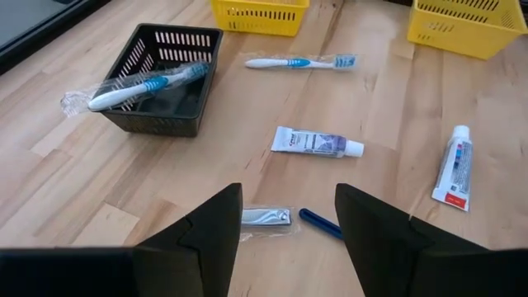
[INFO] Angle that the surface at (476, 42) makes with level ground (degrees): 83
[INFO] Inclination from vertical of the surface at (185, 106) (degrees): 88
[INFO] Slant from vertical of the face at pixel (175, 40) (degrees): 10
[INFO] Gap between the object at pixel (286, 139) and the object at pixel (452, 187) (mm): 82
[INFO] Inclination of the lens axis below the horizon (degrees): 56
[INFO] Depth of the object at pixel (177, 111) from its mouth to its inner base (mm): 51
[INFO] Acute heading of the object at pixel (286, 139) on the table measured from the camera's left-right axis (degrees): 19
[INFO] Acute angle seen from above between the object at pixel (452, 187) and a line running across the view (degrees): 74
